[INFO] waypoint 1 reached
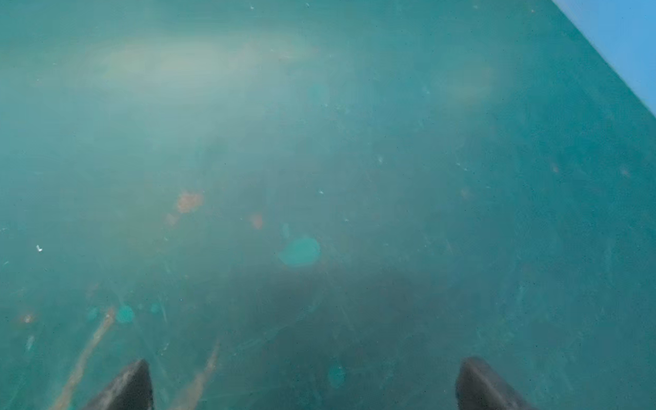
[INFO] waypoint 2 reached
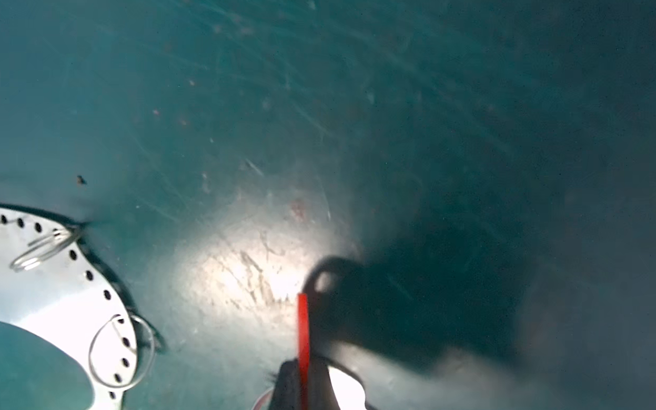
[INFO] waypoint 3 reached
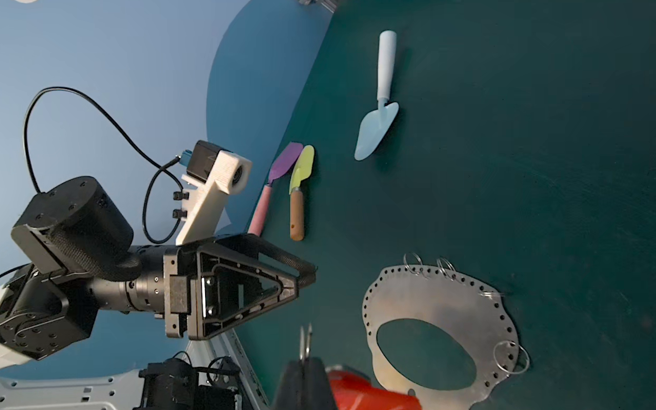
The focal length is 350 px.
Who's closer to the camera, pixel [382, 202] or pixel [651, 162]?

pixel [651, 162]

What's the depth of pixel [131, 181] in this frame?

about 0.695 metres

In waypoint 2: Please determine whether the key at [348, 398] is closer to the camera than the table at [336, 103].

no

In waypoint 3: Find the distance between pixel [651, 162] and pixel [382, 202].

about 0.252 metres

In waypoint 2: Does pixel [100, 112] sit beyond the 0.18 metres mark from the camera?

no

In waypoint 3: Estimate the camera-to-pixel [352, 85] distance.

about 0.621 metres

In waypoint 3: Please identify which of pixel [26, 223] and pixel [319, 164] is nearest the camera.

pixel [26, 223]

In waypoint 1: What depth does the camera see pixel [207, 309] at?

about 0.162 metres

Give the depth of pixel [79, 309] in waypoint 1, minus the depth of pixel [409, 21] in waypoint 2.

0.073 metres

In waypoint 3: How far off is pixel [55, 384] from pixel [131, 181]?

about 0.375 metres

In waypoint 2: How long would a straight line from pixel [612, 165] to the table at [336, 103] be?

about 0.064 metres

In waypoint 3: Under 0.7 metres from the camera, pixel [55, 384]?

yes

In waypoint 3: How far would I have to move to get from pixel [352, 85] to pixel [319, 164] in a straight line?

about 0.144 metres

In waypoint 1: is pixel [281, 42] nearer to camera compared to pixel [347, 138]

no

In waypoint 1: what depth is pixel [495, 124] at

about 0.229 metres

